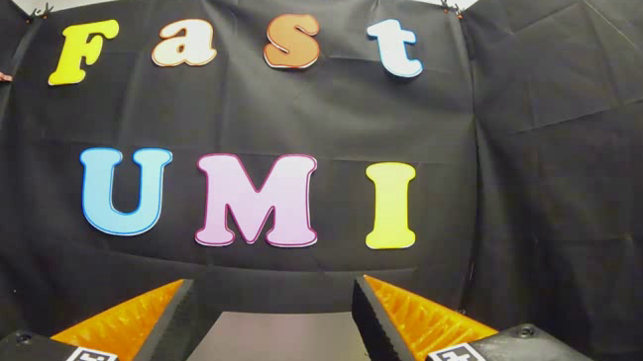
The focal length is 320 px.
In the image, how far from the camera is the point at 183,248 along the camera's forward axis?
2.872ft

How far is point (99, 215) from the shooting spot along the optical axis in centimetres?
83.7

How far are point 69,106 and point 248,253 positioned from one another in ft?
2.868

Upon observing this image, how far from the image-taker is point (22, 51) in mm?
860

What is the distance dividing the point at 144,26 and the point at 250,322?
4.039 feet

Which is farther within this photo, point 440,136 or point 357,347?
point 440,136

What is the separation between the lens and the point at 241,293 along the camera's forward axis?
87.9 centimetres

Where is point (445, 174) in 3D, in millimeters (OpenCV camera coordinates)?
(415, -15, 1032)

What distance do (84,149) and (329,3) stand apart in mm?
1128

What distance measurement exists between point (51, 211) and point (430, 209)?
125.2cm

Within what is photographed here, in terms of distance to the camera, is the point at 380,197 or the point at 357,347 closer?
the point at 357,347

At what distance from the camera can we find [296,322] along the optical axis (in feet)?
1.689

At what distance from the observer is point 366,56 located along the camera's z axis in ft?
3.550

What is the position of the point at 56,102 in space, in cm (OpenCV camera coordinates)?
(-96.7, -31.0, 86.9)

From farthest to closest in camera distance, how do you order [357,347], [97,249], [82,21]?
[82,21] > [97,249] > [357,347]

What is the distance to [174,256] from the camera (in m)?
0.865

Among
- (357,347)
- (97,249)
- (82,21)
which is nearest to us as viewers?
(357,347)

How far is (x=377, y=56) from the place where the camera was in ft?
3.564

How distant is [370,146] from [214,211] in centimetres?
53.4

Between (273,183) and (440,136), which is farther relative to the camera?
(440,136)

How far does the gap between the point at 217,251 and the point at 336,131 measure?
0.564 m

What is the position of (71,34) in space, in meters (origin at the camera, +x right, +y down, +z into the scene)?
(-1.041, -0.695, 0.930)

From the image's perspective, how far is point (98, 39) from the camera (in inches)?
37.29
